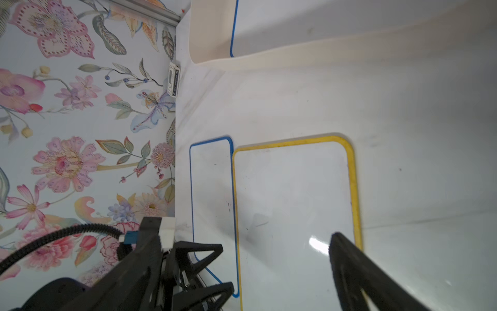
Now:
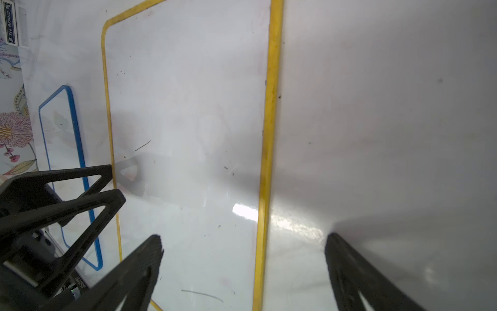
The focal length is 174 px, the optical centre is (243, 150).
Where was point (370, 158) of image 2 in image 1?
out of view
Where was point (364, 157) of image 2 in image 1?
out of view
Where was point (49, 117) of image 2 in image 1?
[204, 157]
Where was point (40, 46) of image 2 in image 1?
[206, 105]
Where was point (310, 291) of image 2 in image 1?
out of view
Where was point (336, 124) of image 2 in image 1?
out of view
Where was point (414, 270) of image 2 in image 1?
out of view
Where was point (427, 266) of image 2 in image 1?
out of view
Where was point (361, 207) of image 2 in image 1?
out of view
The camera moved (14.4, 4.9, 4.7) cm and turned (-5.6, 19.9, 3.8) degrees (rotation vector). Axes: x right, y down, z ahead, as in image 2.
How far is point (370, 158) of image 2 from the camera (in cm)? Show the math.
In image 1: out of view, so can't triangulate
Estimated depth ~ 8.8 cm
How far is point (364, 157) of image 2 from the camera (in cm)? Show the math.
In image 1: out of view, so can't triangulate
Estimated depth ~ 8.9 cm
